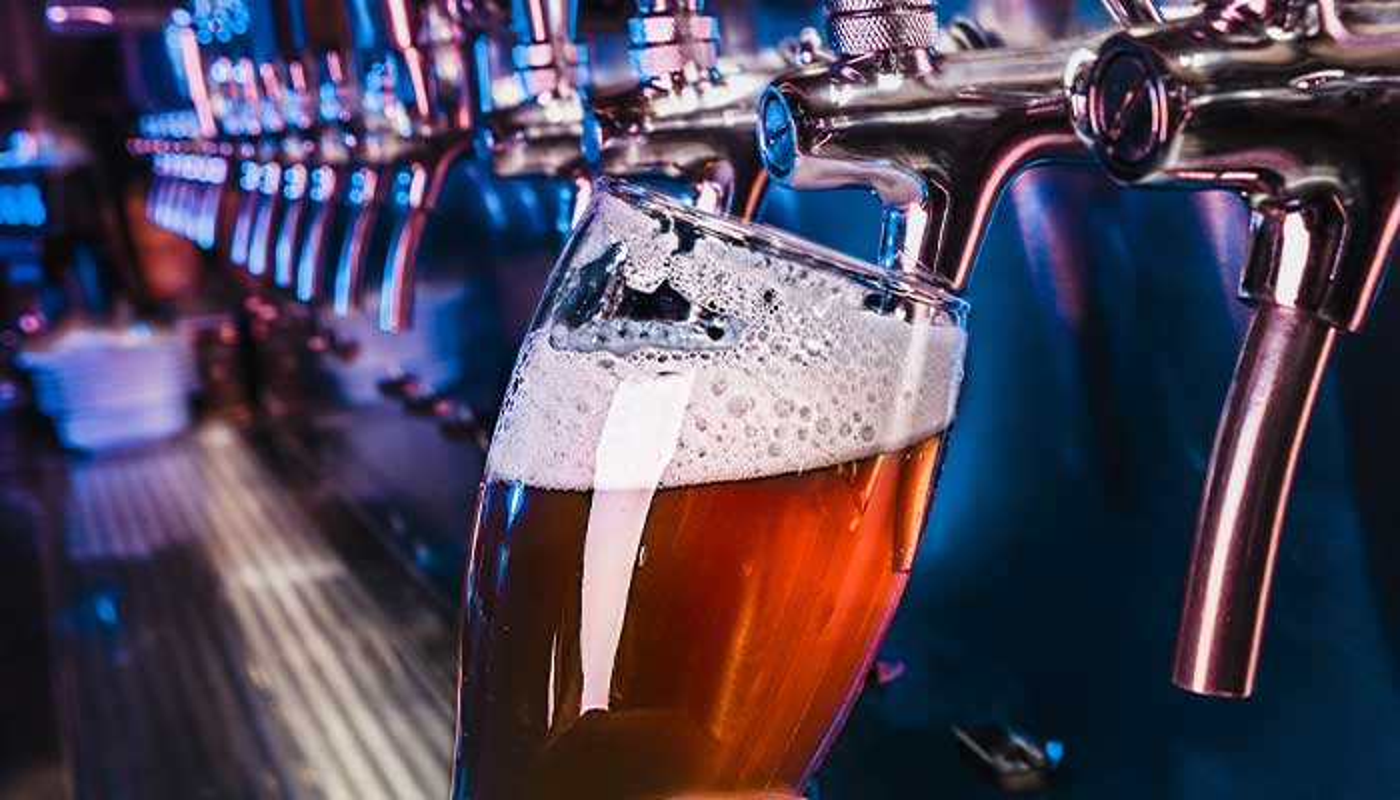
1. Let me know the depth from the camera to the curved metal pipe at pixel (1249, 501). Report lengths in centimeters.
46.9 centimeters
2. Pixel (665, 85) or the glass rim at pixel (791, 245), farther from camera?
pixel (665, 85)
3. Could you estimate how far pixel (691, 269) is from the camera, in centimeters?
53.0 centimeters
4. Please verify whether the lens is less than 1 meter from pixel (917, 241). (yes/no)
yes
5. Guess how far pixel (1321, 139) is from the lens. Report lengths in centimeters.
47.2 centimeters
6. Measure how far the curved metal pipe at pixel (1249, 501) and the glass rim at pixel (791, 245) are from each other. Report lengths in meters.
0.116 meters
